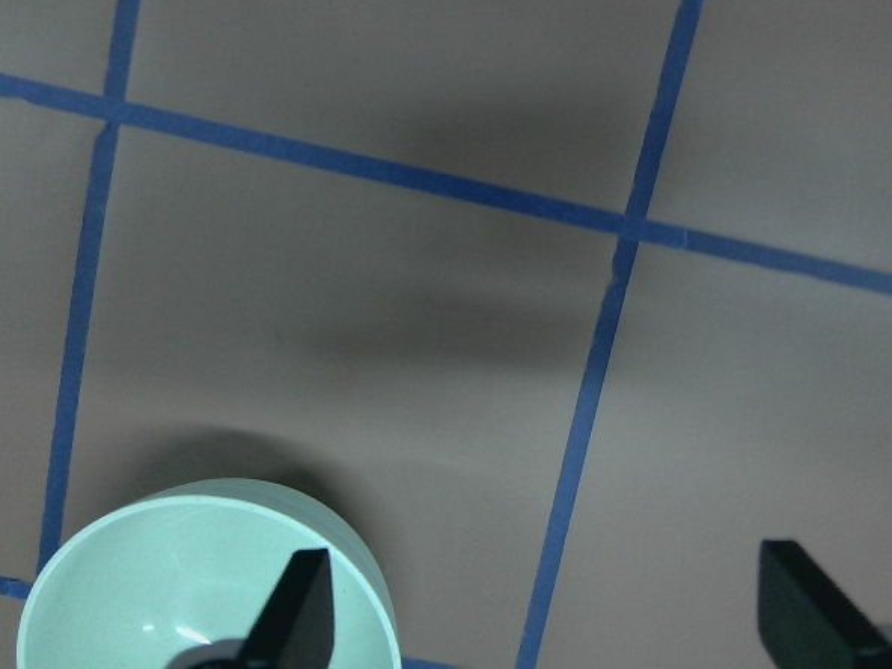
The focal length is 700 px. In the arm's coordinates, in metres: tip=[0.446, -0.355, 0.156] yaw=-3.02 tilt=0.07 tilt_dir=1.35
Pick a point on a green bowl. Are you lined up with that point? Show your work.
Green bowl: pixel (175, 571)
Spot straight below the gripper: (522, 377)
Gap right in the picture ≈ -0.158 m
Gap up in the picture ≈ -0.087 m
Picture right, in the arm's axes = (cos(yaw), sin(yaw)) = (cos(-3.02), sin(-3.02)) = (-0.993, -0.121)
Picture up, in the arm's axes = (-sin(yaw), cos(yaw)) = (0.121, -0.993)
Move = gap right · picture right + gap up · picture up = -0.158 · (-0.993, -0.121) + (-0.087) · (0.121, -0.993) = (0.146, 0.106) m
New position = tip + move = (0.446, -0.355) + (0.146, 0.106) = (0.592, -0.249) m
Length of the move = √(0.146² + 0.106²) = 0.180 m
Lined up (within 0.02 m)? 0.180 ≥ 0.02, so no
